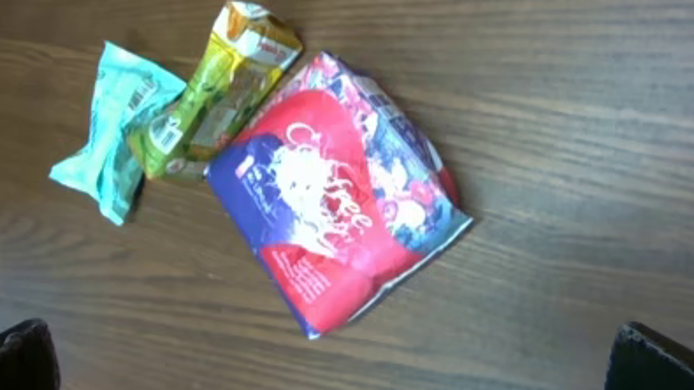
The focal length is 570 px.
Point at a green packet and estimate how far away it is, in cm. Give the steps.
Position in the image: (253, 50)
Edge pixels: (147, 177), (272, 16)
Size in the image = √((272 - 147)² + (177 - 16)²) = 204 px
Physical size ≈ 14.0 cm
Depth = focal length × physical size / size in the image = 570 × 14.0 / 204 = 39.1 cm
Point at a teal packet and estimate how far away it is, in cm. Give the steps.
Position in the image: (141, 86)
Edge pixels: (87, 193), (147, 60)
Size in the image = √((147 - 87)² + (193 - 60)²) = 146 px
Physical size ≈ 11.5 cm
Depth = focal length × physical size / size in the image = 570 × 11.5 / 146 = 44.9 cm
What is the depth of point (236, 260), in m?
0.423
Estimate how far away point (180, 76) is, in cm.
46.0
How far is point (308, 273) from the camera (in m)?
0.333
